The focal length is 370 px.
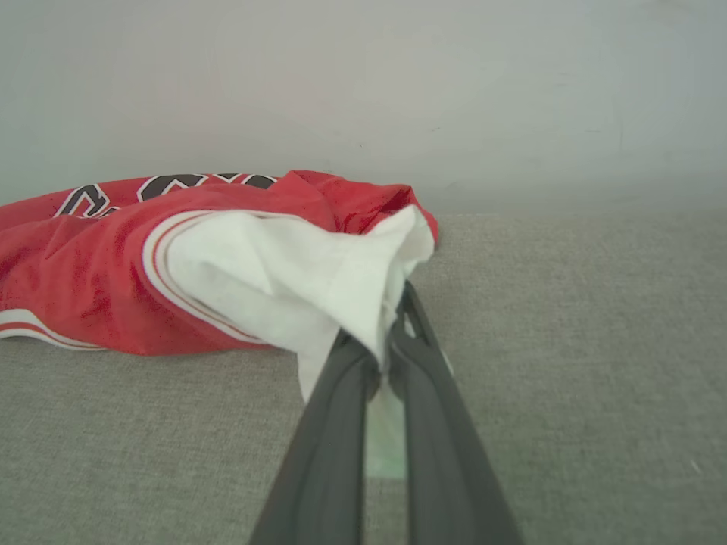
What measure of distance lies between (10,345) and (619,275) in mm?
328

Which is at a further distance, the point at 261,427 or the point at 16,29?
the point at 16,29

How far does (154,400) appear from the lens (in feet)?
0.557

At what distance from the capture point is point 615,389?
0.142 meters

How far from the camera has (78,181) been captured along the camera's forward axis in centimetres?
43.3

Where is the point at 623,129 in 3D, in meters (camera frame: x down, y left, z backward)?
(-0.139, -0.251, -0.338)

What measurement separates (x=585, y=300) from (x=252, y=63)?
12.46 inches

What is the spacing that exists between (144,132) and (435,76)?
293 millimetres

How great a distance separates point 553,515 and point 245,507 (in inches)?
4.25

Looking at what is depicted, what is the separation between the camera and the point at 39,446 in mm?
164

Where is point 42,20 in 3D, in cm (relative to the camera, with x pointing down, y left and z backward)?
(-20.9, 26.7, -29.9)

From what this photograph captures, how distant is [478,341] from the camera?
165mm

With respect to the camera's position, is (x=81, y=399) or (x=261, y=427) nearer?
(x=261, y=427)

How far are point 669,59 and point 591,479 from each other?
0.349 metres

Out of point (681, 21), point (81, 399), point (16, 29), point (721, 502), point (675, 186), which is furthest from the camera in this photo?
point (675, 186)

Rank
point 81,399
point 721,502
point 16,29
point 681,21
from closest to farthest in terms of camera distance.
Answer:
1. point 721,502
2. point 81,399
3. point 681,21
4. point 16,29

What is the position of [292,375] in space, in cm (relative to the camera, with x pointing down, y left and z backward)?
(4.6, 3.2, -16.7)

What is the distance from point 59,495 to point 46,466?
16 millimetres

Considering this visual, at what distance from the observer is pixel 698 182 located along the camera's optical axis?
0.372 m

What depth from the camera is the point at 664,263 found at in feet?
0.586

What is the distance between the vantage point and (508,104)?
33.0 cm

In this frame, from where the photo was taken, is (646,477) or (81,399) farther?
(81,399)

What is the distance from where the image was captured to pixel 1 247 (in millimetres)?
207
